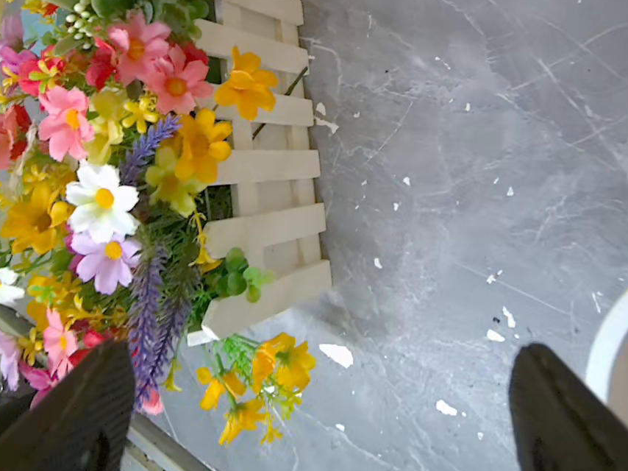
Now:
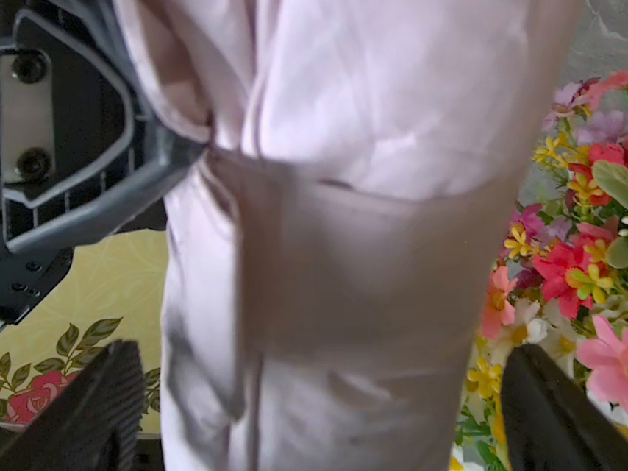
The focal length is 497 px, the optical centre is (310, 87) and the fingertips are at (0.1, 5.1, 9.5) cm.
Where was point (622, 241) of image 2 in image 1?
[69, 36]
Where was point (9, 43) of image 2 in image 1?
out of view
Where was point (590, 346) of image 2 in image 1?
[46, 123]
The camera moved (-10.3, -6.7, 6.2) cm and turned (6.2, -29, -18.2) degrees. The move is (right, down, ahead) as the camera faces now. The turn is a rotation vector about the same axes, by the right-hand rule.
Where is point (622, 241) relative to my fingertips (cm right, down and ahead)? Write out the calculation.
Match in image 1: (69, 36)
Lens distortion: small
Corrected for the turn = (69, 36) rotated by (-6.2, 29, 18.2) degrees = (351, 65)
Shift in x = 351 - 622 = -271 px
Pixels from centre = 351 - 310 = 41 px
Depth = (focal length * move right - pixels from centre * move ahead) / shift = (497 * (-10.3) - 41 * 6.2) / (-271) = (-5119.1 - 254.2) / (-271) = -5373.3 / (-271) = 19.8 cm
Right of the camera ~ 12.4 cm
Down from the camera ~ 5.7 cm
Offset = (right, down, depth) - fingertips = (12.4, 5.7, 19.8) - (0.1, 5.1, 9.5) = (12.3, 0.6, 10.3) cm
Between the fingers? no
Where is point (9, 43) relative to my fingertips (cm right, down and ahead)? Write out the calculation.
Match in image 1: out of view, so can't triangulate
Estimated depth ~ 11.8 cm
Right of the camera = (x - centre x) * depth / focal length = (9 - 310) * 11.8 / 497 = -7.1 cm
Down from the camera = (y - centre y) * depth / focal length = (43 - 87) * 11.8 / 497 = -1.0 cm
Offset = (right, down, depth) - fingertips = (-7.1, -1.0, 11.8) - (0.1, 5.1, 9.5) = (-7.2, -6.1, 2.3) cm
Between the fingers? no
